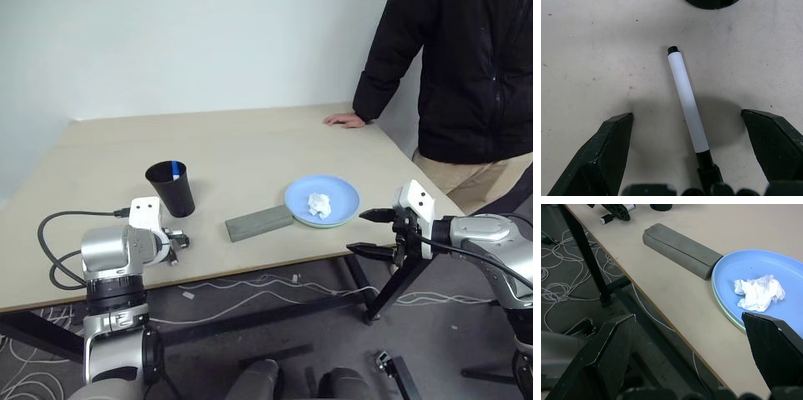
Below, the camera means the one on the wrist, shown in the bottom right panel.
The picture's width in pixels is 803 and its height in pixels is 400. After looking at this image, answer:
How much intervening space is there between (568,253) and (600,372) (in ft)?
4.819

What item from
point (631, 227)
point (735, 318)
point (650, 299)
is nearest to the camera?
point (735, 318)

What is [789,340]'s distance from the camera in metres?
0.064

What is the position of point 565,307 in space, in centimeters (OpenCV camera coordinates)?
(-65.3, 3.8, 97.6)

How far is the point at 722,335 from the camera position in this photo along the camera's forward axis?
0.726 ft

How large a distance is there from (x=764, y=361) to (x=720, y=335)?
0.144 m

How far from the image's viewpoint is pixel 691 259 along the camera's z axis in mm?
271

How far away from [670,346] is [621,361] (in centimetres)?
81.5

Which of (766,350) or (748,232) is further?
(748,232)

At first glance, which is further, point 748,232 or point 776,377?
point 748,232

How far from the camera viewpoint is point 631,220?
0.367 metres

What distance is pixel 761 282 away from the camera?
24.2 cm

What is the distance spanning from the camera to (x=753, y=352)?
8.9 centimetres

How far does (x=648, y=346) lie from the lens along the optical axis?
86.5 centimetres

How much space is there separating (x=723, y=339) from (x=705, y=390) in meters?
0.646

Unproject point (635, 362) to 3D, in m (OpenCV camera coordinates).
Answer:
(-0.187, 0.313, 0.823)

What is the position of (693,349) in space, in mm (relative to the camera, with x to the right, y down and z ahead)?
(28, 63, 212)

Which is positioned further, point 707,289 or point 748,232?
point 748,232

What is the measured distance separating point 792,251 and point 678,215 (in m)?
0.264

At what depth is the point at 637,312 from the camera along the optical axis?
3.056ft

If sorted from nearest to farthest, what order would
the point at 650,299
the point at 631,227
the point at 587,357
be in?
the point at 587,357
the point at 650,299
the point at 631,227

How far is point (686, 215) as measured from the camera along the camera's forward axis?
1.275ft

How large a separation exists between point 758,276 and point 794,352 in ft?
0.806
